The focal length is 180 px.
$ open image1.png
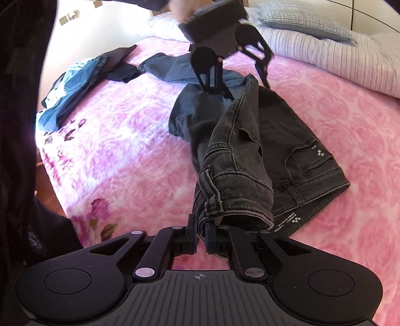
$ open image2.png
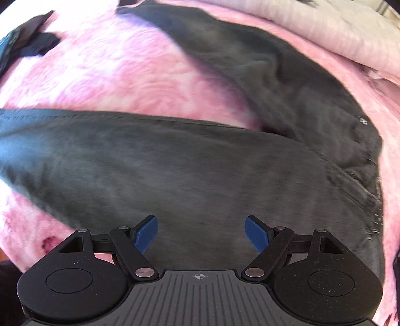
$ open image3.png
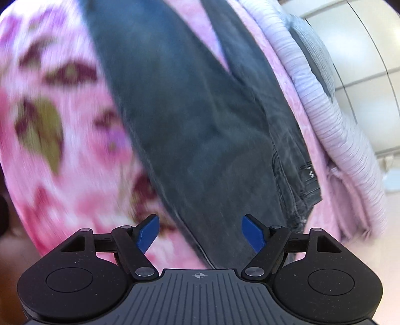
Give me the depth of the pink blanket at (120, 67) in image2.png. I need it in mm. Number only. 287
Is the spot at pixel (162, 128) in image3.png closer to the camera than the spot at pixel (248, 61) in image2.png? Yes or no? yes
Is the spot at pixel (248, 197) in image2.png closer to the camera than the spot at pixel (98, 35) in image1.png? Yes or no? yes
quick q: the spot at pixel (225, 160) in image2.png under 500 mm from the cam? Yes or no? yes
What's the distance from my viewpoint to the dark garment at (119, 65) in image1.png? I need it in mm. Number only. 745
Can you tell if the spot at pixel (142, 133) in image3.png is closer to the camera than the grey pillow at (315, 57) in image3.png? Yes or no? yes
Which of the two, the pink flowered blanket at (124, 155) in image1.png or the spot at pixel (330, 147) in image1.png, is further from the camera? pink flowered blanket at (124, 155) in image1.png
